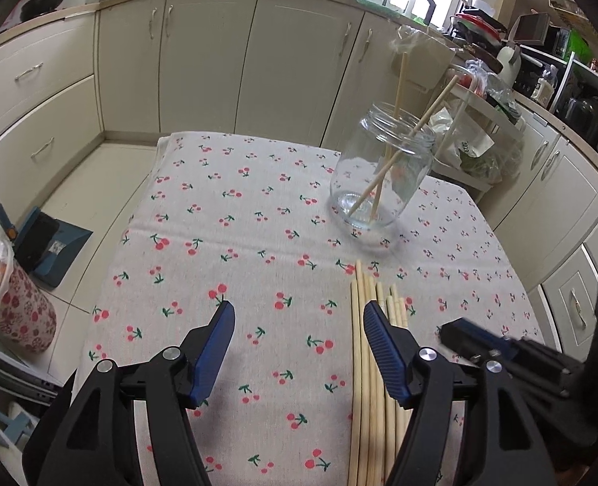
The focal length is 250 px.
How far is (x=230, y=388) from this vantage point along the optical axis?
0.414 ft

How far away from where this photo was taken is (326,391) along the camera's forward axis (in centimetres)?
13.9

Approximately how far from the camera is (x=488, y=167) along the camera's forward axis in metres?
0.67

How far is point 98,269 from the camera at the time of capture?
1.806 feet

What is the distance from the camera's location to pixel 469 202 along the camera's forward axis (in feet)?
1.21

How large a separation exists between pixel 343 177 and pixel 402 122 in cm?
8.1

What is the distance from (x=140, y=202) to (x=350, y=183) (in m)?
0.20

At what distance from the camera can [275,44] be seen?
0.66 metres

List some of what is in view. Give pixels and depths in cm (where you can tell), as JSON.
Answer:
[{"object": "cherry-print tablecloth", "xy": [228, 222], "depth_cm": 21.3}, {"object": "glass jar", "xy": [383, 170]}]

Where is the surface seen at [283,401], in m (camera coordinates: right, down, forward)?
(-0.009, 0.098, 0.129)

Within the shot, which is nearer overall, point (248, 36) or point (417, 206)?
point (417, 206)

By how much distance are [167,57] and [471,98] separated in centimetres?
110.8

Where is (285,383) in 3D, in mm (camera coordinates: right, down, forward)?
(-8, 89, 137)

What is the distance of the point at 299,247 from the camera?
215mm

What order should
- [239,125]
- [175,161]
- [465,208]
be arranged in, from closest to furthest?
[175,161] → [465,208] → [239,125]

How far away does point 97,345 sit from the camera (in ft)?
0.36

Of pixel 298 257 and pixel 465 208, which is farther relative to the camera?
pixel 465 208

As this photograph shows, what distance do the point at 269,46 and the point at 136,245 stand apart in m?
0.87
